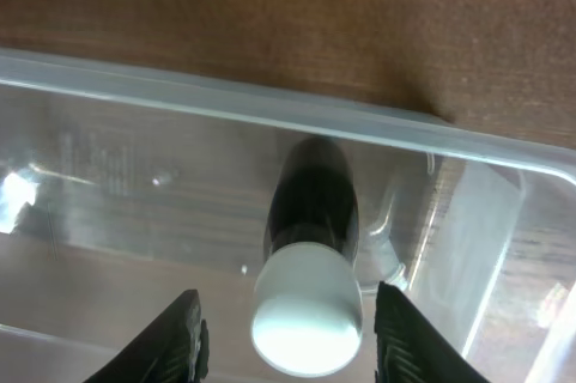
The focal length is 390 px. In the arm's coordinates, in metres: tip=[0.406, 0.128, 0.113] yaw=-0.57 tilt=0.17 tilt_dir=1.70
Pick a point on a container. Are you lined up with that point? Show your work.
Container: at (86, 169)
Going straight down, the gripper lands at: (298, 168)
Offset right in the picture: about -0.123 m
Offset up in the picture: about -0.005 m
Picture right, in the arm's axes = (cos(yaw), sin(yaw)) = (cos(-0.57), sin(-0.57)) = (0.842, -0.540)
Picture up, in the arm's axes = (-sin(yaw), cos(yaw)) = (0.540, 0.842)
Move = offset right * picture right + offset up * picture up = -0.123 * (0.842, -0.540) + (-0.005) * (0.540, 0.842) = (-0.106, 0.062) m
Target = tip + move = (0.406, 0.128) + (-0.106, 0.062) = (0.300, 0.190) m
Distance to move = sqrt((-0.106)^2 + 0.062^2) = 0.123 m
Lined up (within 0.02 m)? 0.123 >= 0.02, so no
